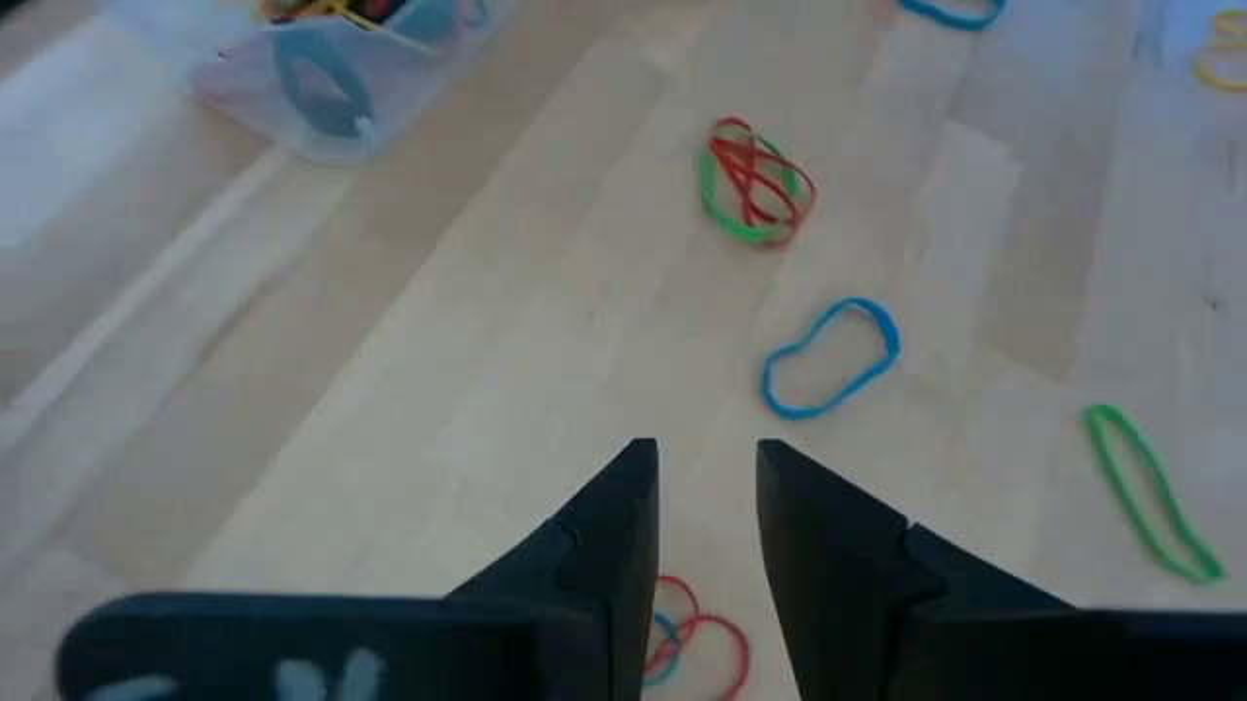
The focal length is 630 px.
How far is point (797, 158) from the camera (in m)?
0.321
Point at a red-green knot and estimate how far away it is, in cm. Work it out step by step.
Pixel: (755, 180)
Edge pixels: (705, 152), (798, 229)
Apparent span = √((798 − 705)² + (229 − 152)²) = 121 px
Actual span ≈ 6.0 cm
Depth = focal length × actual span / apparent span = 630 × 6.0 / 121 = 31.2 cm
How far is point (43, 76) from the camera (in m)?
0.284
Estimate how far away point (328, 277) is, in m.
0.263
